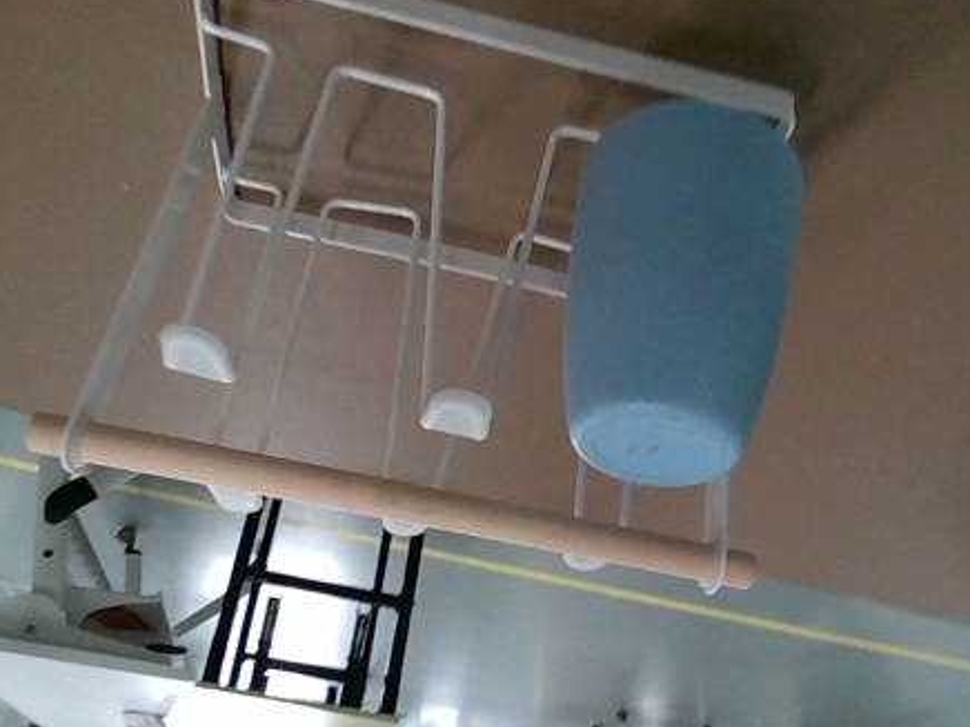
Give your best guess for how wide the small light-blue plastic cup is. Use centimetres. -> 6.9
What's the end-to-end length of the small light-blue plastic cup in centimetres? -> 12.3
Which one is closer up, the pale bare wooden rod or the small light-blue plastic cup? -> small light-blue plastic cup
